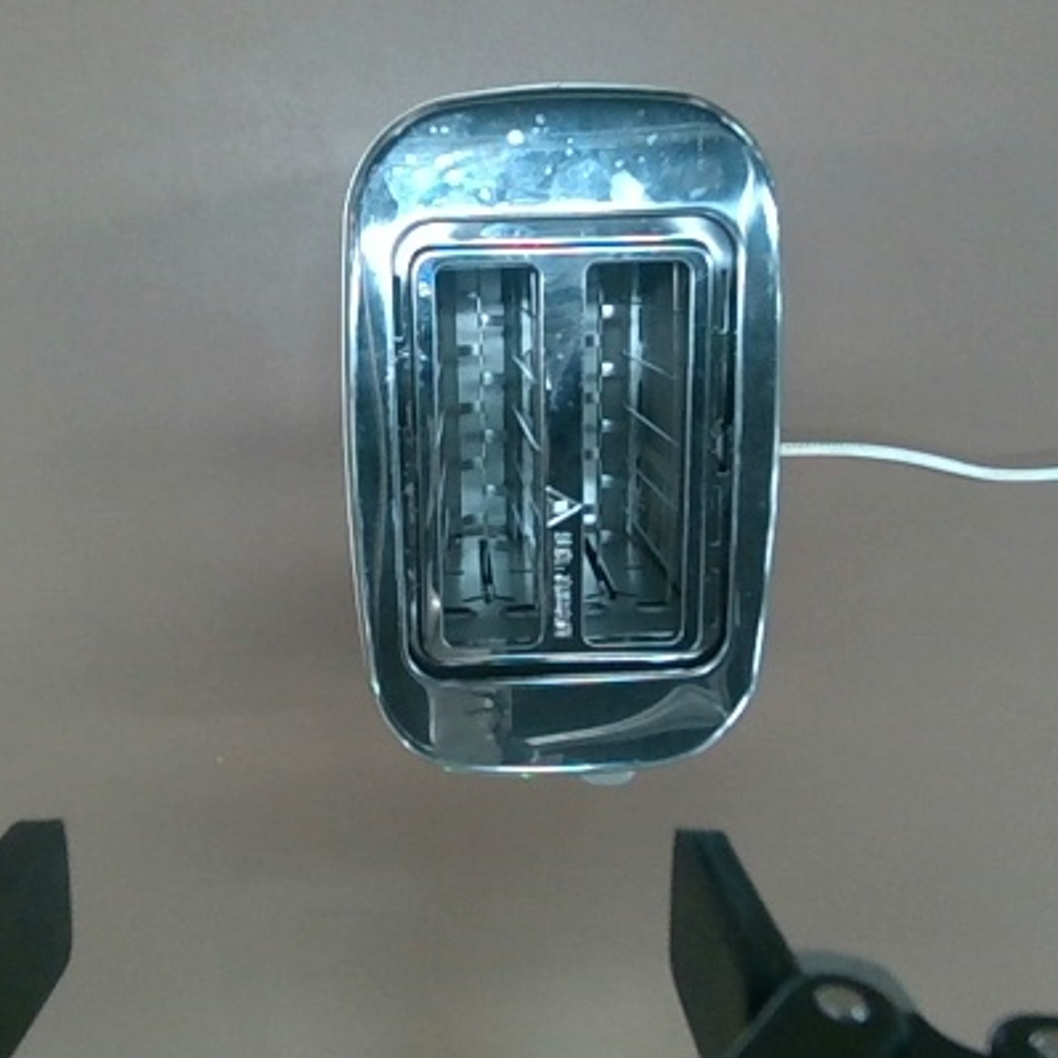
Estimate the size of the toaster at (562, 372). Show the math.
Real size ≈ 24.8 cm
Opposite edges: (562, 88), (562, 772)
Apparent size = 772 − 88 = 684 px
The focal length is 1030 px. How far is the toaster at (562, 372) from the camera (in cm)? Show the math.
Distance = focal length × real size / apparent size = 1030 × 24.8 / 684 = 37.3 cm
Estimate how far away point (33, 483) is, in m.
0.554
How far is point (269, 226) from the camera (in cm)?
52.8
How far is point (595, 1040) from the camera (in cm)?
62.4
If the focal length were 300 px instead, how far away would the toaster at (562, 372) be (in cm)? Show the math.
Distance = focal length × real size / apparent size = 300 × 24.8 / 684 = 10.9 cm
